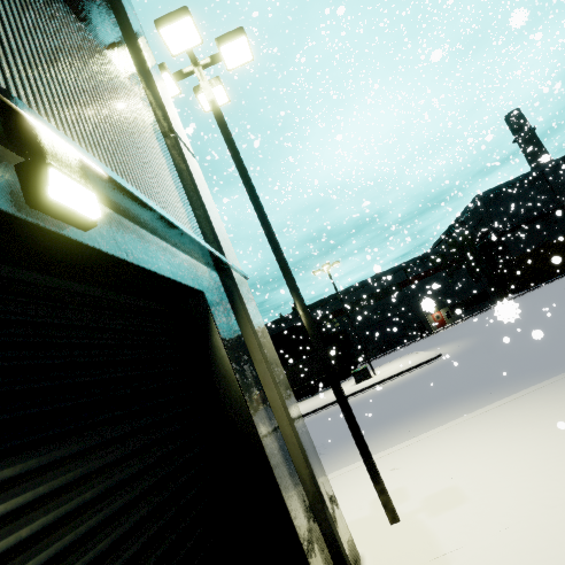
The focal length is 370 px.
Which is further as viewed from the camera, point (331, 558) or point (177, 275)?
point (331, 558)

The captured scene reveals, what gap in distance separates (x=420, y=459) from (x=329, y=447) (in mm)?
6694

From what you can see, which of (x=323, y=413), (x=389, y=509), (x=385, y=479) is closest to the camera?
(x=389, y=509)

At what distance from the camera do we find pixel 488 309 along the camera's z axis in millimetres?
48273

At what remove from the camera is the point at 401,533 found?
18.4 feet

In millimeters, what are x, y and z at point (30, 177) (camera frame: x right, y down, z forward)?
(-1413, -588, 2216)

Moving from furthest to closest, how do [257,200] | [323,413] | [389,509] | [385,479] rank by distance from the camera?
[323,413] > [385,479] > [257,200] > [389,509]

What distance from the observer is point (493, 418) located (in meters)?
8.59

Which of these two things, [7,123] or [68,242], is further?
[68,242]

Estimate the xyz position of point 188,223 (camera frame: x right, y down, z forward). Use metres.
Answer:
(-1.32, -0.84, 5.44)

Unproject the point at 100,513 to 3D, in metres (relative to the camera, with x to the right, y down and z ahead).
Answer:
(-1.02, 1.31, 2.12)

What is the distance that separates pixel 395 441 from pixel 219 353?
9.02m

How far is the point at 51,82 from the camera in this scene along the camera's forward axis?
3213 mm

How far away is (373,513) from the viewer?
6663mm

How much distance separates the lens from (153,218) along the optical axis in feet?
11.7

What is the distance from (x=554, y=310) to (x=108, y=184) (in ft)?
91.2

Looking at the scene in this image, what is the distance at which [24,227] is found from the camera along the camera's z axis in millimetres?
2176

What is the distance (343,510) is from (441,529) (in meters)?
2.65

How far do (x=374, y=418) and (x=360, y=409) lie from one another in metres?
3.73

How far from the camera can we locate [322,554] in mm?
4478

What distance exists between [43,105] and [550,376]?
1331 centimetres

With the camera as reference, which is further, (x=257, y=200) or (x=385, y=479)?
(x=385, y=479)

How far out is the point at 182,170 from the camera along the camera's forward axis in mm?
6147
